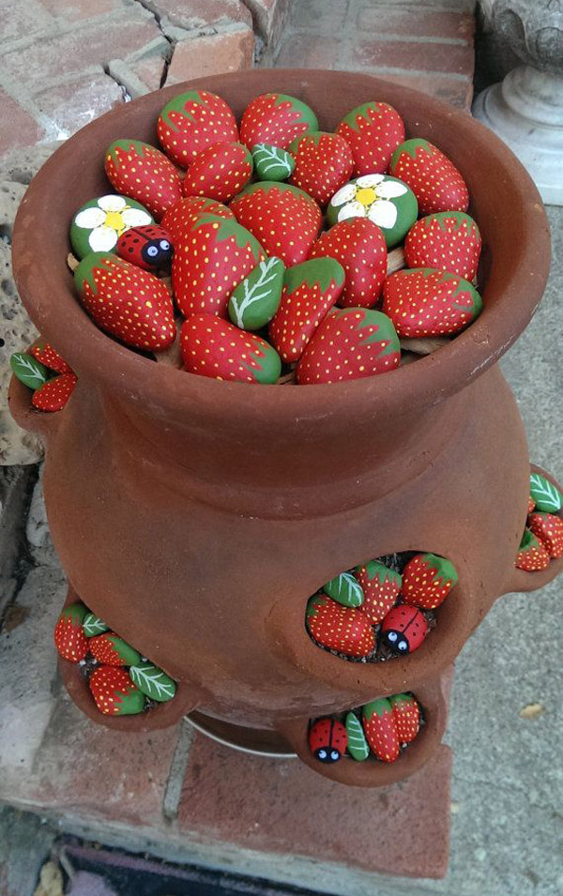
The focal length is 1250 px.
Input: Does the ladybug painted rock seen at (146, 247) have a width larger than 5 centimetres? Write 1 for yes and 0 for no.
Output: 0
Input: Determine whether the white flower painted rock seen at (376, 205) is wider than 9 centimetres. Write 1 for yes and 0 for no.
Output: 0
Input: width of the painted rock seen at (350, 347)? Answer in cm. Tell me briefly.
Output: About 3.5 centimetres, judging by the image.
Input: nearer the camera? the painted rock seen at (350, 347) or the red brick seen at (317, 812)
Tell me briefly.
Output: Pretty sure it's the painted rock.
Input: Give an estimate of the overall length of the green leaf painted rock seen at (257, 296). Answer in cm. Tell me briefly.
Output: around 4.0 centimetres
